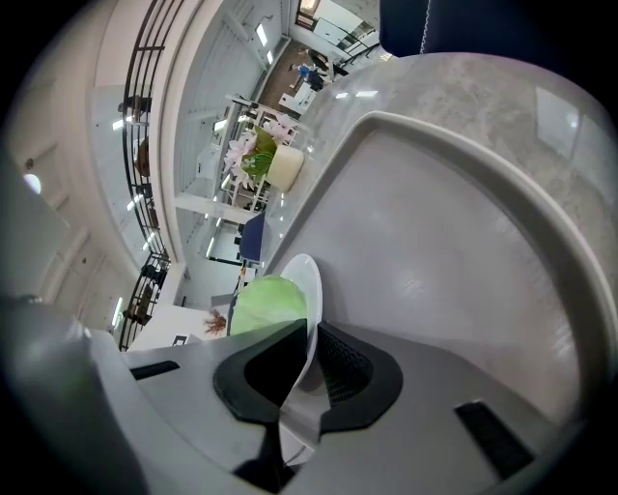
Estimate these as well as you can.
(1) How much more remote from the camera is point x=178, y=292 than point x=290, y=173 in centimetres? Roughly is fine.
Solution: Approximately 310 centimeters.
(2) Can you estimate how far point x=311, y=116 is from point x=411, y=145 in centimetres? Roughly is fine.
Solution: Approximately 59 centimeters.
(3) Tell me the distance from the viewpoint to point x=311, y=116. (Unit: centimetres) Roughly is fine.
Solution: Approximately 45 centimeters.
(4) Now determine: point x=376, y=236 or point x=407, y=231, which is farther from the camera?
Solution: Point x=376, y=236.
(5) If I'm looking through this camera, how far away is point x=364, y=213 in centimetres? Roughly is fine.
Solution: Approximately 12 centimeters.
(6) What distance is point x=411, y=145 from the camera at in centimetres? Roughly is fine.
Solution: Approximately 8 centimeters.
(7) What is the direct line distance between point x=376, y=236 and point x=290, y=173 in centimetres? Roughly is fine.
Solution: Approximately 35 centimeters.
